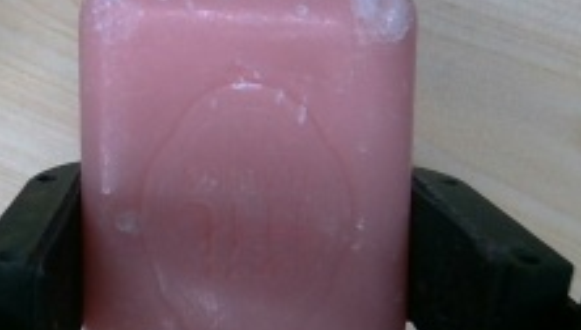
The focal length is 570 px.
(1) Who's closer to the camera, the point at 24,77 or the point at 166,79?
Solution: The point at 166,79
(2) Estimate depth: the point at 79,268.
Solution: About 8.3 cm
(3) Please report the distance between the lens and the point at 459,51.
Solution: About 15.9 cm
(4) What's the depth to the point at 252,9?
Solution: About 8.0 cm
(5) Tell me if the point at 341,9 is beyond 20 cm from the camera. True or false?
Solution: False
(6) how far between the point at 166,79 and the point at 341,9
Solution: About 2.6 cm
